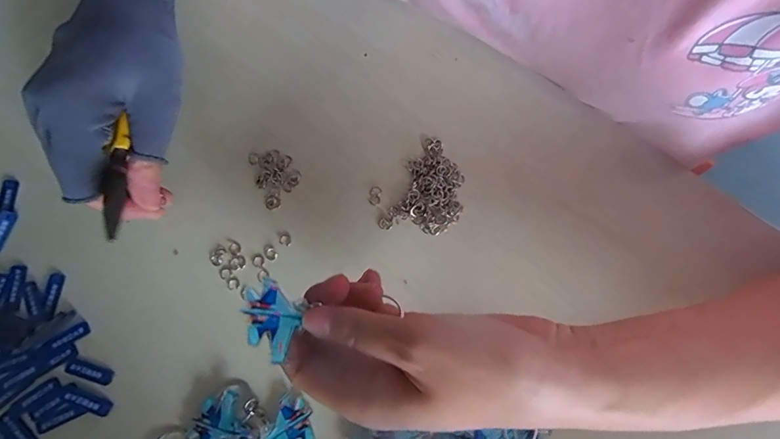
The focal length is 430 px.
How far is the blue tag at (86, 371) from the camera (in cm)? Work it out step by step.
Edges: (66, 363), (112, 379)
True size ≈ 3.0 cm
Size in pixels = √((112 - 66)² + (379 - 363)²) = 49 px
Distance from the camera = focal length × true size / size in pixels = 430 × 3.0 / 49 = 26.3 cm
